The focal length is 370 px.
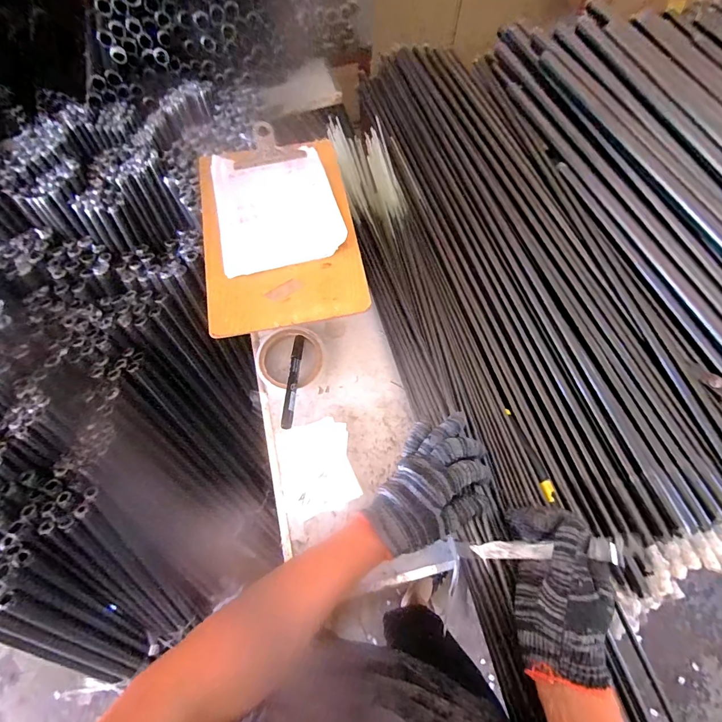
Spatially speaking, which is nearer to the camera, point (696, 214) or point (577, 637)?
point (577, 637)

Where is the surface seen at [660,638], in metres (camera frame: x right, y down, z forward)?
(0.886, 0.819, 1.091)

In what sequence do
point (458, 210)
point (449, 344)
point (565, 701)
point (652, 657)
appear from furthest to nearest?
point (652, 657), point (458, 210), point (449, 344), point (565, 701)

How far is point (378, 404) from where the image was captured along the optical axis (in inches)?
20.25

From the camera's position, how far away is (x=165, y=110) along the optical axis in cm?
66.3

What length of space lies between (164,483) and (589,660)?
67.9 cm

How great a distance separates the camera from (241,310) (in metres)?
0.441

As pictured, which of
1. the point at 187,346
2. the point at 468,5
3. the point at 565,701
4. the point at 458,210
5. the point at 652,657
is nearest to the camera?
the point at 565,701

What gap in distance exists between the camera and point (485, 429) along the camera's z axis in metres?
0.470

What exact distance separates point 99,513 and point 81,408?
164mm

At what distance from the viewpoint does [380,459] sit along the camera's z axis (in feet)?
1.608

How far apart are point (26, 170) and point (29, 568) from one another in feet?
2.058

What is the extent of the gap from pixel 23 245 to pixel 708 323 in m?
1.089

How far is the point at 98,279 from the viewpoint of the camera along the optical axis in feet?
2.160

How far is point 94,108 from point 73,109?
3.8cm

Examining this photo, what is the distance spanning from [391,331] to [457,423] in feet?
0.505

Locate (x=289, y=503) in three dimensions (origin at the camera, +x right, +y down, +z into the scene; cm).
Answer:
(-9.0, 17.9, 46.2)

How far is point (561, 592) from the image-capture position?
0.996ft

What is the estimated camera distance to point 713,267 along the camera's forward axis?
51.5 centimetres

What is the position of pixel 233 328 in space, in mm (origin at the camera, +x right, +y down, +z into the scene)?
(-149, -38, 432)

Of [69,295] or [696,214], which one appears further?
[69,295]

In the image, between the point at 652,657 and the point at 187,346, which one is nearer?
the point at 187,346

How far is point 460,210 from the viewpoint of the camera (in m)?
0.602
